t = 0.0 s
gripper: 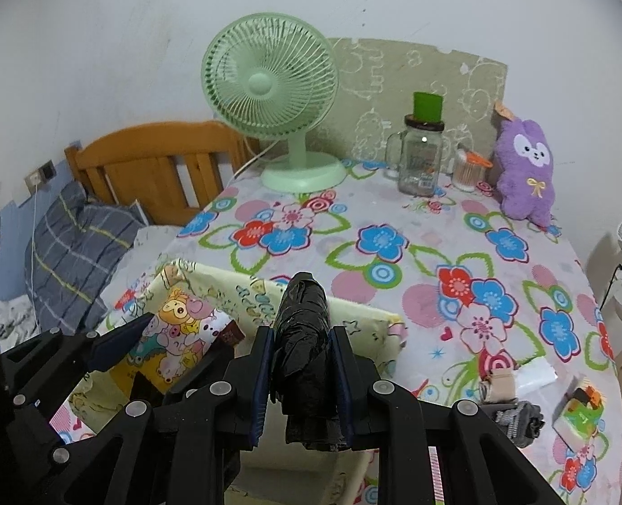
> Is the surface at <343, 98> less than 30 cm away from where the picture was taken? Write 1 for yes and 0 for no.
0
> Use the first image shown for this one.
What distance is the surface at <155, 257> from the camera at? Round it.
I'd say 51 cm.
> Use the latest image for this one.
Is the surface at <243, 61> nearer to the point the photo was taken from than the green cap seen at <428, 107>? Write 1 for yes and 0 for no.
1
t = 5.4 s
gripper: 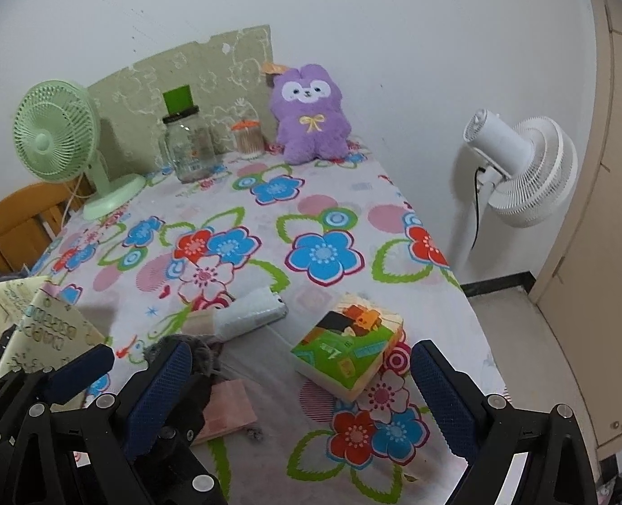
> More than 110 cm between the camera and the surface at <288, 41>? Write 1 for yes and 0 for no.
0
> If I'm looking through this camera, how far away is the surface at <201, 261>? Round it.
Around 30 cm.
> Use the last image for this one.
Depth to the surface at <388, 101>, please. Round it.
Close to 56 cm.
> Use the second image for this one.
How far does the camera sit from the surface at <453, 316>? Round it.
It's 22 cm away.
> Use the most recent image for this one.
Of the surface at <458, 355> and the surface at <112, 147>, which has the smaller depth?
The surface at <458, 355> is nearer the lens.
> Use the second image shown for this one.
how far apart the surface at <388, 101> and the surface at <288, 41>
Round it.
26 cm
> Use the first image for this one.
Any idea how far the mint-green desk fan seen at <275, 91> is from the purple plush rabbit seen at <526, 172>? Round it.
Close to 46 cm.
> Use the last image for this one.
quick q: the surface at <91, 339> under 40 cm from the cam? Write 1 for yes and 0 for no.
1
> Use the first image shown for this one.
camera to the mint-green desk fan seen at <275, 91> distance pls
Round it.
It's 35 cm away.
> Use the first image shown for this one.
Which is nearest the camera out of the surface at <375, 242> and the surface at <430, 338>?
The nearer one is the surface at <430, 338>.
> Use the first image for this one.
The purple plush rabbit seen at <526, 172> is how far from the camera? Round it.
Approximately 39 cm.
